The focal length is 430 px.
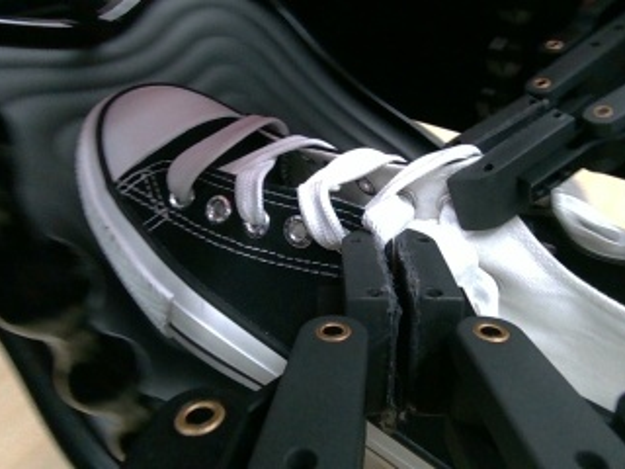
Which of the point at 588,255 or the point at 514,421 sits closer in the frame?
the point at 514,421

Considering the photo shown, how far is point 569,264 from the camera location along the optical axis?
0.32m

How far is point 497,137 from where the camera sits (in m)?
0.13

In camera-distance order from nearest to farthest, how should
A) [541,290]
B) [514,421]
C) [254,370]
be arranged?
[514,421] < [254,370] < [541,290]

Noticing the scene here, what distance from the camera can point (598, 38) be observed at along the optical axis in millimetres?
138

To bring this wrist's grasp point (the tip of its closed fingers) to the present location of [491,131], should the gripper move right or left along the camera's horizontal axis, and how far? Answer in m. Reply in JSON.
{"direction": "right", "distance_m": 0.038}

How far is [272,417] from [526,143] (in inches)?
4.32

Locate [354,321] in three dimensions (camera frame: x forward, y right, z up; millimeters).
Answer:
(72, 7, -15)

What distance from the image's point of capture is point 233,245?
13.6cm

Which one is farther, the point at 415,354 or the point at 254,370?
the point at 254,370

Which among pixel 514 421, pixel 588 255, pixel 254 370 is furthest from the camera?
pixel 588 255

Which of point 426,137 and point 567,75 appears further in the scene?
point 426,137

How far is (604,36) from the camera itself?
137mm

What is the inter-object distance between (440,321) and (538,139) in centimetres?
7.6

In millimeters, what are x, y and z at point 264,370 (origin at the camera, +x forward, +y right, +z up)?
(107, -12, -34)

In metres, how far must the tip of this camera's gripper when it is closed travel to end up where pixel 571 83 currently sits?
0.09

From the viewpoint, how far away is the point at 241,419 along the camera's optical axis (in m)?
0.06

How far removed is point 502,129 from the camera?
13.1cm

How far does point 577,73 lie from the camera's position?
0.14 m

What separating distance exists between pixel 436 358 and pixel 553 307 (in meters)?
0.08

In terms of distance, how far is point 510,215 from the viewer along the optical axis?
0.404 ft

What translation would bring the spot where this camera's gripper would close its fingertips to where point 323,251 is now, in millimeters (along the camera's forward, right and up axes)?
(10, -16, 3)

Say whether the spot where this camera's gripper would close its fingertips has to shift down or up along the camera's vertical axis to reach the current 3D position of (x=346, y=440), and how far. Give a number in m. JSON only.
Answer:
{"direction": "down", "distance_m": 0.017}

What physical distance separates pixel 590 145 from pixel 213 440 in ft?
0.42

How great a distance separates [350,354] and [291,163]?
0.11 m

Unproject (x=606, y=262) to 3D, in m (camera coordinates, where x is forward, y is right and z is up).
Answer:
(0.300, 0.221, -0.021)

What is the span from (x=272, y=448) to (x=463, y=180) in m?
0.09
